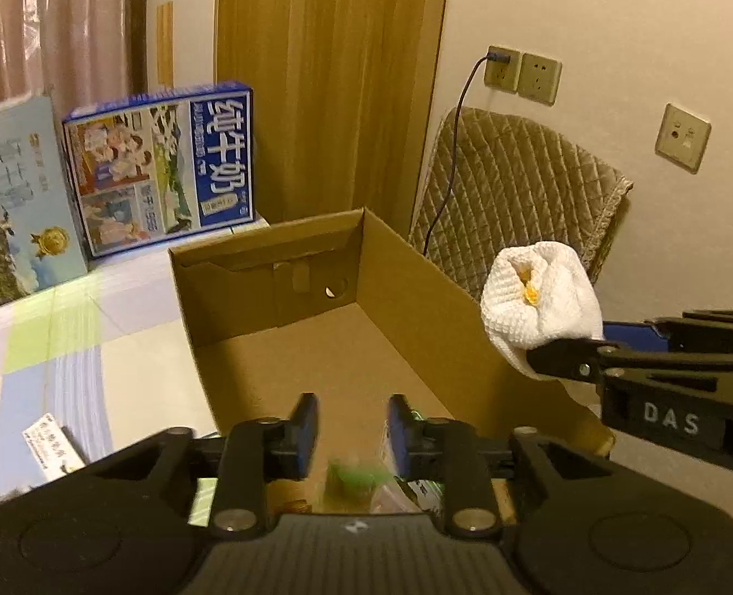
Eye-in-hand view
[request] Not the pixel distance, the real one: how far is pixel x=203, y=51 from pixel x=412, y=293? Give it in cm. Round it.
[reply] 58
[request] Next: pixel x=203, y=51 or pixel x=412, y=293, which is closer to the camera?
[reply] pixel x=412, y=293
[request] Give me the direct distance from pixel x=475, y=304 to pixel x=608, y=447. Give it in cm. Round it.
[reply] 15
[request] What's the range from the camera to pixel x=612, y=179? Give it in cm. Round it.
[reply] 55
[request] Tell me the distance between pixel x=94, y=141 and pixel x=305, y=3. Give it in cm. Round it.
[reply] 42
[request] checking depth order, pixel x=94, y=141 or pixel x=305, y=3 nearer the camera?
[reply] pixel x=94, y=141
